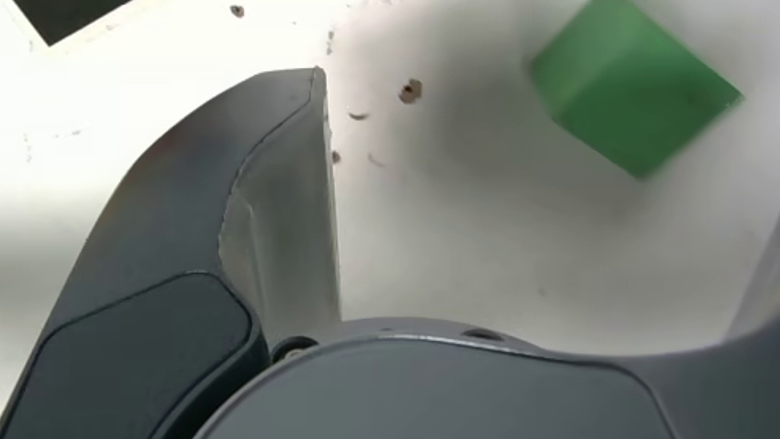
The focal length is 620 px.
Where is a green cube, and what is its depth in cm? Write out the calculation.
Location: (633, 78)
Edge pixels: (559, 31), (688, 141)
Apparent span = sqrt((688 - 559)^2 + (141 - 31)^2) = 170 px
Real span ≈ 5.5 cm
Distance = focal length * real span / apparent span = 620 * 5.5 / 170 = 20.1 cm
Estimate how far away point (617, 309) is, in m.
0.279
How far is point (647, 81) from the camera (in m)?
0.184
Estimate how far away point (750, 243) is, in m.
0.255
